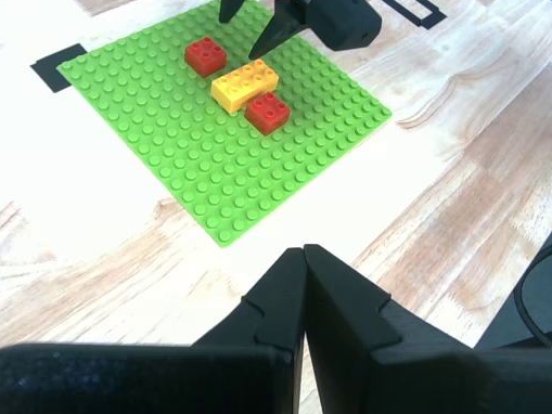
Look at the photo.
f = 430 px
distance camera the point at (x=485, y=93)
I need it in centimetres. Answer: 53.4 cm.
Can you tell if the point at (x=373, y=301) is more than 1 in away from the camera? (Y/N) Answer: Y.
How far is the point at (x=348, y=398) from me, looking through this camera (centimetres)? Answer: 7.0 cm.
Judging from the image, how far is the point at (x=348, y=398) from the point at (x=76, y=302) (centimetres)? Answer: 29.2 cm.
